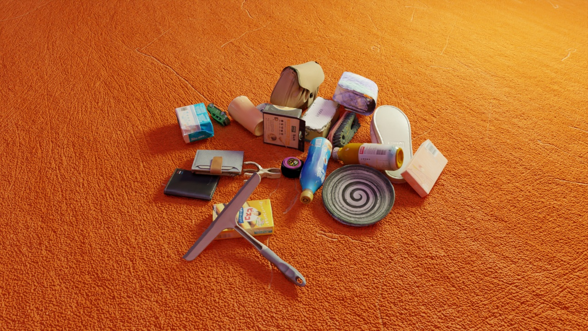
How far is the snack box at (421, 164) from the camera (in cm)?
110.9
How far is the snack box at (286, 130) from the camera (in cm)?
118.8
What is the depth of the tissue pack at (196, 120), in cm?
124.2
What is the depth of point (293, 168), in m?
1.101
